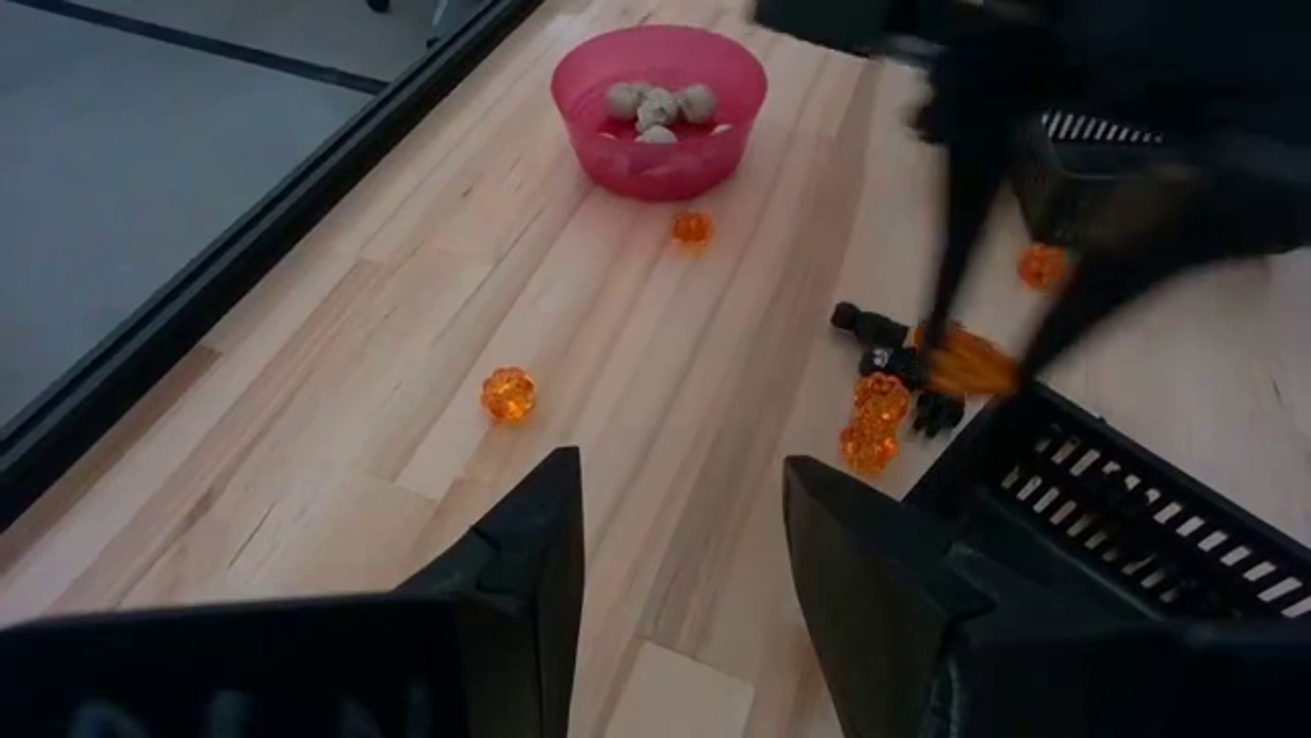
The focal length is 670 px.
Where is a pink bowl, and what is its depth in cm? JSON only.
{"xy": [670, 58], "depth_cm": 39.8}
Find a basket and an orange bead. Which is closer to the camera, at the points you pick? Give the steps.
Basket: pixel (1080, 511), depth ≈ 24.0 cm
Orange bead: pixel (506, 388), depth ≈ 28.6 cm
Depths: 24.0 < 28.6
Closer to the camera: basket
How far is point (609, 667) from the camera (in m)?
0.231
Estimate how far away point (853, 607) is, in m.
0.086
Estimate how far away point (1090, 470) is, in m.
0.230
